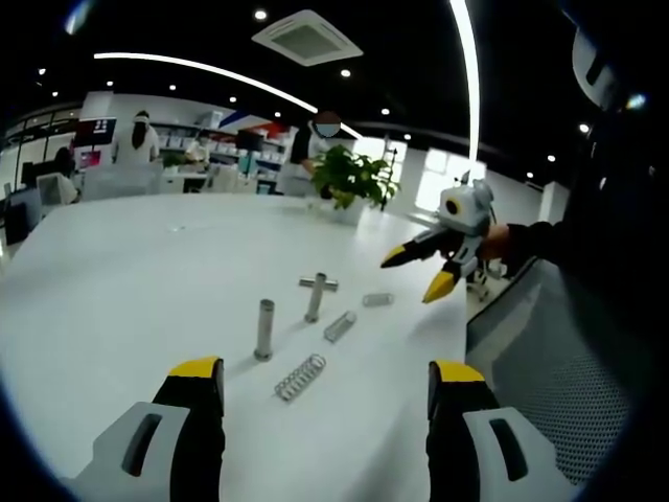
The spot at 227,155 is how far from the camera?
A) 3794 millimetres
B) 2203 millimetres
A)
What's the camera depth reading for the spot at 189,155?
A) 688 millimetres
B) 1405 millimetres
C) 337 millimetres
D) 2869 millimetres
D)
Which lies at a shorter distance from the camera: the spot at 339,350 or the spot at 325,300?
A) the spot at 339,350
B) the spot at 325,300
A)
What's the straight distance from the spot at 339,350 over to the spot at 325,300?
A) 198 millimetres
B) 99 millimetres
B)
From where this photo was taken, how far away is the spot at 169,276?
A) 831 millimetres
B) 248 millimetres
C) 454 millimetres
B)
Is the spot at 283,410 in excess of 60 millimetres from the lens?
A) No
B) Yes
B)
What is the distance between the spot at 169,276 and the spot at 283,410, measured point to point?
A) 240 millimetres
B) 132 millimetres
A)
How far is it from the spot at 151,344 over to the spot at 227,155?
A) 8732 millimetres
B) 4696 millimetres
B)
